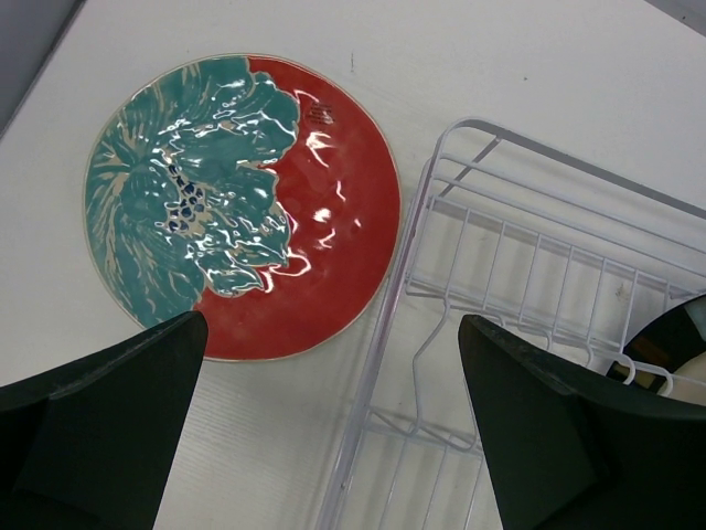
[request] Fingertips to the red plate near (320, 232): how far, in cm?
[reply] roughly 16.7 cm
